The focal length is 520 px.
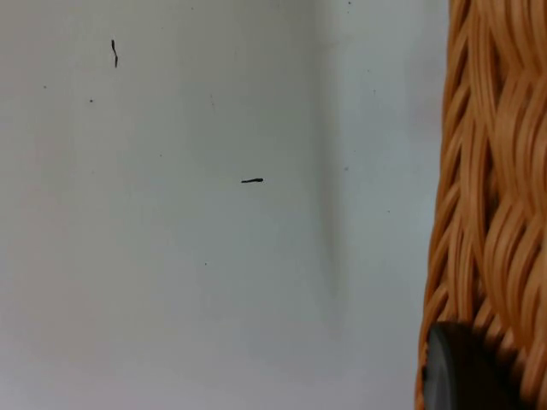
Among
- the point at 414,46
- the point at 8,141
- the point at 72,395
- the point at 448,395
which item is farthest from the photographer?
the point at 414,46

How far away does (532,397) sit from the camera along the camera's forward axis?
4.19 inches

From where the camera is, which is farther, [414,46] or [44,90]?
[414,46]

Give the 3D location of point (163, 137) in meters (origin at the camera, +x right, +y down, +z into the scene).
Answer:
(-0.062, -0.042, 0.287)

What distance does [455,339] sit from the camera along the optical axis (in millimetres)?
127

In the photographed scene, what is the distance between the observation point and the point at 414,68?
0.364 meters

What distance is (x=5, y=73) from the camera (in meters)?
0.248

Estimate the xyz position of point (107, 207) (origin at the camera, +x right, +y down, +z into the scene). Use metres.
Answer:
(-0.089, -0.004, 0.277)

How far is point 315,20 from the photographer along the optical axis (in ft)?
1.065

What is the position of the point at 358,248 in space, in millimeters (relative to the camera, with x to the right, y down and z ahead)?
(56, 23, 359)

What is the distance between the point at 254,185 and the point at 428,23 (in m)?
0.172

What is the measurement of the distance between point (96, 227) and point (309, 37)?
0.558 feet

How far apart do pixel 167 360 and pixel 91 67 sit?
0.165 meters

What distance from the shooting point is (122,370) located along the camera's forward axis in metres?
0.290

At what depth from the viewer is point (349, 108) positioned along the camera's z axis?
1.125ft

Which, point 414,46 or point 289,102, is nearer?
point 289,102

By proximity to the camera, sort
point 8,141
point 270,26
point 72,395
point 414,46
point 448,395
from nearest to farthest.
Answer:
1. point 448,395
2. point 8,141
3. point 72,395
4. point 270,26
5. point 414,46

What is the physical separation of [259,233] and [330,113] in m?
0.090

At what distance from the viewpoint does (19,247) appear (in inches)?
10.22

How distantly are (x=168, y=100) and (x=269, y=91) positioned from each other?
0.206ft

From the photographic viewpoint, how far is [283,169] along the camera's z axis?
0.325 metres

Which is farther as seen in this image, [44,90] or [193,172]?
[193,172]

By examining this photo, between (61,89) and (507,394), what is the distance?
237 millimetres
